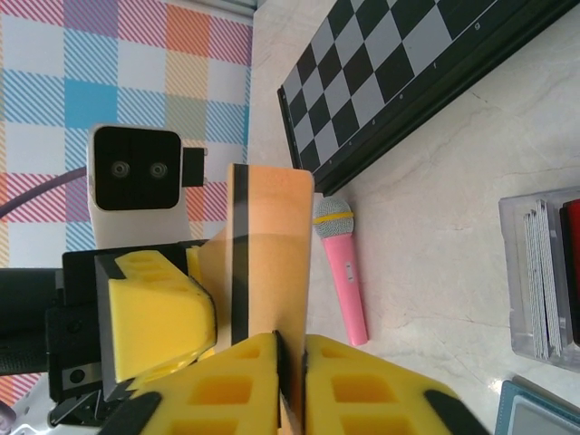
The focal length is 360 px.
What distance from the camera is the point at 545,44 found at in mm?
254

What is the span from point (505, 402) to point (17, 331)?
34.0cm

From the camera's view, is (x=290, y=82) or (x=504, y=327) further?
(x=290, y=82)

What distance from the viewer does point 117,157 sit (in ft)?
0.557

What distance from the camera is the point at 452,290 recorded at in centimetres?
32.2

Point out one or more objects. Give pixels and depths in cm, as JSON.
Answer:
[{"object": "black-and-white checkerboard", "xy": [408, 73], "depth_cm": 31.4}, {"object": "pink toy microphone", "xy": [343, 281], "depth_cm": 42.0}]

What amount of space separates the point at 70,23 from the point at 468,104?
2.231ft

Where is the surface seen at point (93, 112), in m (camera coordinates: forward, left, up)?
(0.663, 0.360, 0.199)

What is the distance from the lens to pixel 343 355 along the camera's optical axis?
0.249 feet

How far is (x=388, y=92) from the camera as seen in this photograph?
1.101 ft

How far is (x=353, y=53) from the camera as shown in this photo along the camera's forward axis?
381mm

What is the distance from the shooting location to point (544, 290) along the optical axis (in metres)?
0.205

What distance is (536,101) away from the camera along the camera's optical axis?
0.259m

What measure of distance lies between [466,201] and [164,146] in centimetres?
25.5

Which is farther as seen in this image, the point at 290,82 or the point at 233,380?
the point at 290,82

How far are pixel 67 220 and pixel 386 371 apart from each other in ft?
2.398

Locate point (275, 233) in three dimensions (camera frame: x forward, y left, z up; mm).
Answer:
(88, 2, -4)

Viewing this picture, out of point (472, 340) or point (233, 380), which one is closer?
point (233, 380)
